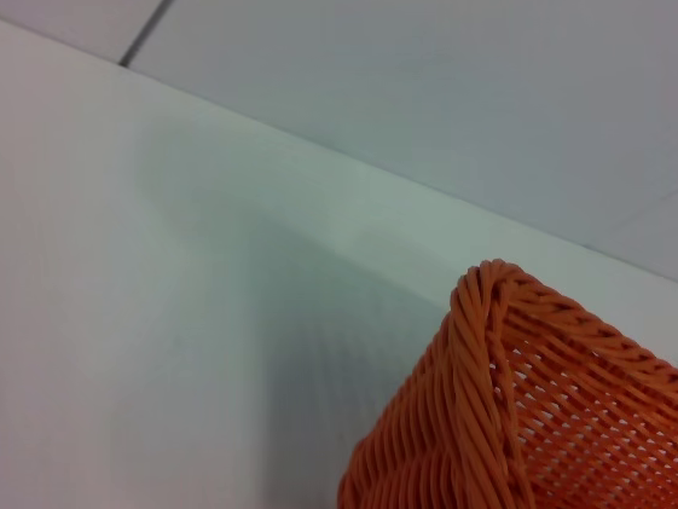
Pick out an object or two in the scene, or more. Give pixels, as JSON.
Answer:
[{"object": "basket", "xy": [492, 452]}]

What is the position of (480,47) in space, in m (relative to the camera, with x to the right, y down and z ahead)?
(0.071, -0.105, 0.377)

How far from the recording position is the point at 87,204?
294 mm

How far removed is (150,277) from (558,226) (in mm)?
346

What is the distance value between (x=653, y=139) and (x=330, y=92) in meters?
0.210

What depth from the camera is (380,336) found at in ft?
1.215

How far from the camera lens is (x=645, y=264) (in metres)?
0.612

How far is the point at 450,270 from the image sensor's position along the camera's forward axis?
446 millimetres

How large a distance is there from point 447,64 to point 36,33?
0.198 metres

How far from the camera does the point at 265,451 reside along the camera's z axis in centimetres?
28.6

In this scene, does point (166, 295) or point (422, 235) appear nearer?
point (166, 295)

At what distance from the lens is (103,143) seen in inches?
12.43

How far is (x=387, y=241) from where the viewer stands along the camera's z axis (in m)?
0.418

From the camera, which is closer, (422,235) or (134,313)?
(134,313)

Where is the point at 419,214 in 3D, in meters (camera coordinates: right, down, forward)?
(0.050, -0.025, 0.456)

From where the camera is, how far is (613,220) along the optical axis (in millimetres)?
545

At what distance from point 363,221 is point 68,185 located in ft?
0.558
